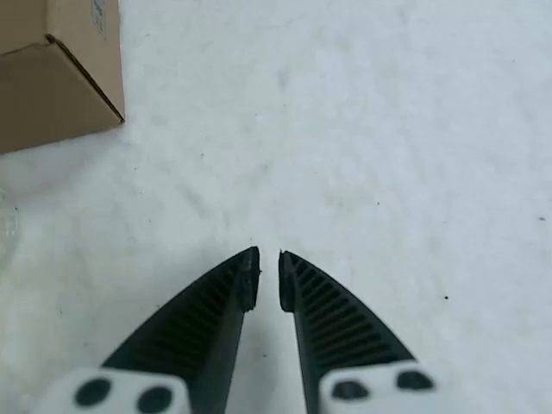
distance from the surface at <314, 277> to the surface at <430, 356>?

0.061 metres

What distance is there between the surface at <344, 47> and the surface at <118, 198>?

0.129 metres

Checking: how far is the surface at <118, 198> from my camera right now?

0.176 metres

